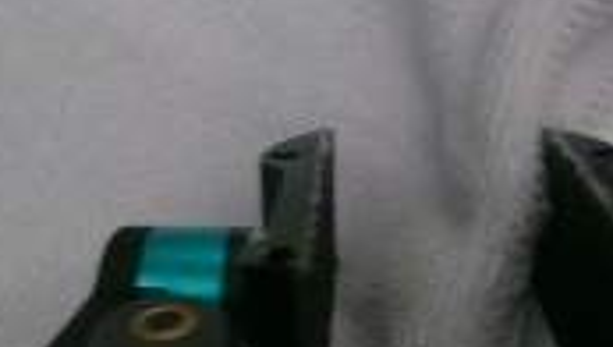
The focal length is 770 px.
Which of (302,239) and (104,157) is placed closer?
(302,239)

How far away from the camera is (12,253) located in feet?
0.400

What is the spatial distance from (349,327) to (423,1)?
50 mm

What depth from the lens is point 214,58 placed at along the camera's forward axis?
0.122 metres

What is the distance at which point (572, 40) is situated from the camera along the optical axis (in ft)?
0.322

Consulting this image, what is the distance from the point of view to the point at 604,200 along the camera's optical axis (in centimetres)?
7.6

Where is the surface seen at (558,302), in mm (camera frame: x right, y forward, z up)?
(28, 85, -15)

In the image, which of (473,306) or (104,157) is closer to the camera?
(473,306)

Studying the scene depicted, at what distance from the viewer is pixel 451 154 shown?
0.099 meters

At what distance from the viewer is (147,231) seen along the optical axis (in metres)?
0.082

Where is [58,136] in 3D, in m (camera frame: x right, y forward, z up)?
(-0.037, 0.119, 0.006)

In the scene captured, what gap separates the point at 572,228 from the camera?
3.24 inches

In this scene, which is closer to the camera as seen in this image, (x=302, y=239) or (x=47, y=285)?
(x=302, y=239)

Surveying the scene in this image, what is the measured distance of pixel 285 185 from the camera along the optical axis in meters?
0.084

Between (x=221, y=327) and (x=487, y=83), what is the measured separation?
0.165ft

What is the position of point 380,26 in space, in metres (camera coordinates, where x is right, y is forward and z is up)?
(0.012, 0.117, 0.022)

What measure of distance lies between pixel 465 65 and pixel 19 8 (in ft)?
0.273

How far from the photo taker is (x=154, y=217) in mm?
106

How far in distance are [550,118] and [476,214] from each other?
17mm

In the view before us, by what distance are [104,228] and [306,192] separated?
0.037 metres
